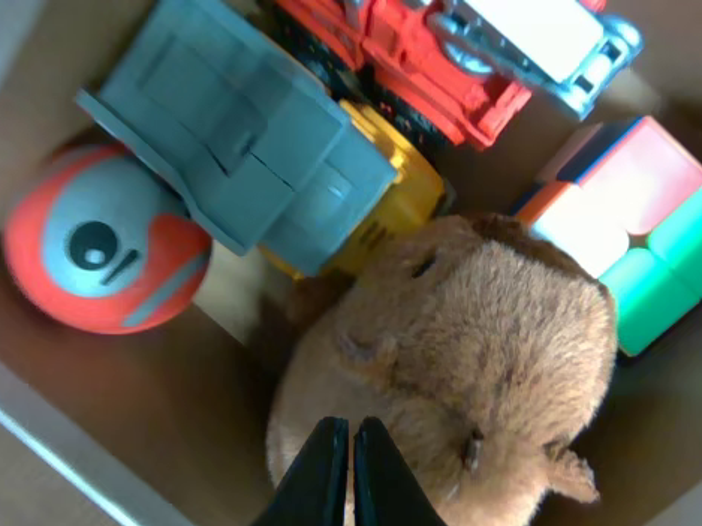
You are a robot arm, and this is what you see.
Which direction, right or left, is a sideways-moving arm going if it passes over the round red-and-blue toy located at (x=105, y=242) before the brown plush toy located at (x=457, y=346)?
a: left
b: right
=> b
Which side of the round red-and-blue toy located at (x=105, y=242) is the inner side, facing the brown plush toy located at (x=457, y=346), in the image, left or right?
a: left
b: right
=> b
In a NumPy image array indexed as img[row, col] with row 0 at the top, is the row index of the brown plush toy located at (x=457, y=346) smaller than that of the round red-and-blue toy located at (x=105, y=242)?
a: yes
b: no
=> b
Trimming the image upward from its lower edge, which of the round red-and-blue toy located at (x=105, y=242) or the brown plush toy located at (x=457, y=346) is the last to be trimmed off?
a: the round red-and-blue toy
b: the brown plush toy
=> a
